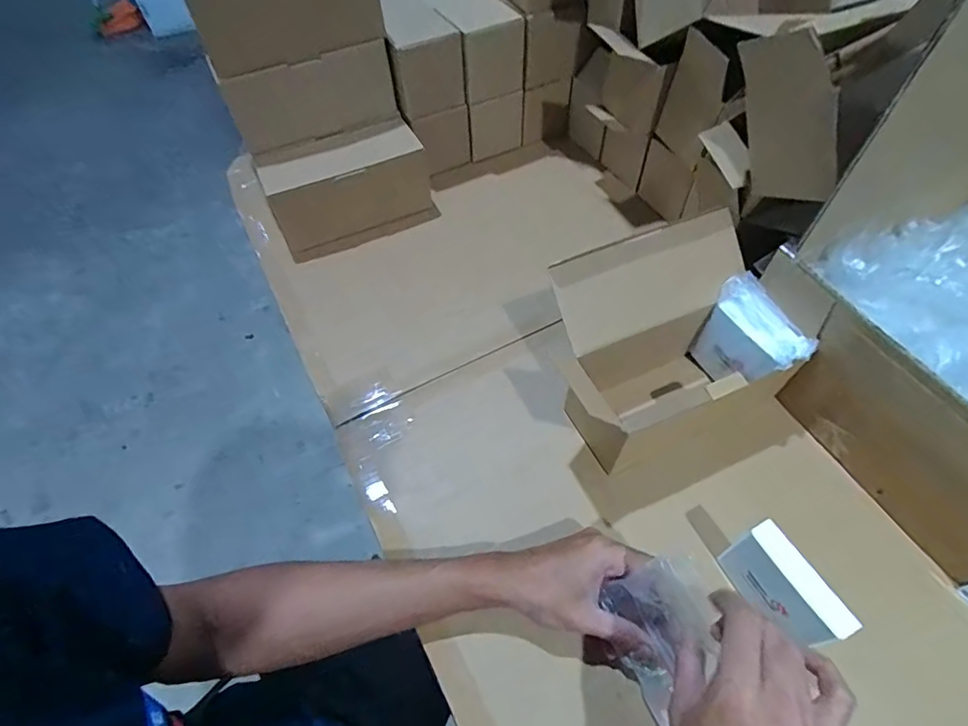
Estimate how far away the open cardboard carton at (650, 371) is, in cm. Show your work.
Edges: (591, 450), (794, 369)
Real size ≈ 22.1 cm
Apparent size = sqrt((794 - 591)^2 + (450 - 369)^2) = 219 px
Focal length ≈ 500 px
Depth = focal length * real size / apparent size = 500 * 22.1 / 219 = 50.5 cm
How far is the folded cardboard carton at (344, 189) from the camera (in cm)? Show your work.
Edges: (269, 209), (428, 167)
Real size ≈ 23.2 cm
Apparent size = sqrt((428 - 269)^2 + (209 - 167)^2) = 164 px
Depth = focal length * real size / apparent size = 500 * 23.2 / 164 = 70.7 cm
